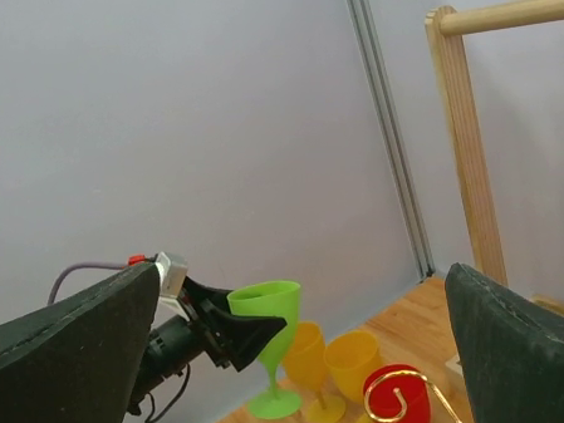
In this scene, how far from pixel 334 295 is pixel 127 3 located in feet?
2.301

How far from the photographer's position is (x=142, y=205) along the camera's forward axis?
2.854 feet

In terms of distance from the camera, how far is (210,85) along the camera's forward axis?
2.898ft

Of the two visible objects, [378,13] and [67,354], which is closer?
[67,354]

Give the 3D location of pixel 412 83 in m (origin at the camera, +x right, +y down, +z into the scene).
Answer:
(0.260, -0.255, 0.953)

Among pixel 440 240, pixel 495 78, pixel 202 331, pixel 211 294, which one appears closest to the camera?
pixel 202 331

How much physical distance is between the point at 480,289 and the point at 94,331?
9.1cm

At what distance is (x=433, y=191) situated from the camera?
1046 mm

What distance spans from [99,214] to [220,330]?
38.4cm

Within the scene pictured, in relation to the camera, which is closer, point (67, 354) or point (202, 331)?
point (67, 354)

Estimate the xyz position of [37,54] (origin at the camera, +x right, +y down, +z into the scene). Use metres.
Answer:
(-0.366, -0.235, 0.759)

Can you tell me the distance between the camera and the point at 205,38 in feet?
2.836

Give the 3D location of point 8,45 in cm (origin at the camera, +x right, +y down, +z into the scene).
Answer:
(-39.8, -24.2, 74.1)

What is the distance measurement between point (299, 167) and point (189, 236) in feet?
0.847

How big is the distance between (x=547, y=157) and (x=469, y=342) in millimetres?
746

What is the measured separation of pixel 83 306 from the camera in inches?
4.33

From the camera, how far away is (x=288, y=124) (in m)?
0.966

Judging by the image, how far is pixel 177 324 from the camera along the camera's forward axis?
0.583m

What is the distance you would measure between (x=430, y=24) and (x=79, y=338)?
62.0 cm

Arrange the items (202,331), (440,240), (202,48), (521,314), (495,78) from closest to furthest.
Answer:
(521,314), (202,331), (495,78), (202,48), (440,240)

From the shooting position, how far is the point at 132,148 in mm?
845

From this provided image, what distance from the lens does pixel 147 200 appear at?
0.872m

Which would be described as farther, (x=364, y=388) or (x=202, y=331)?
(x=364, y=388)
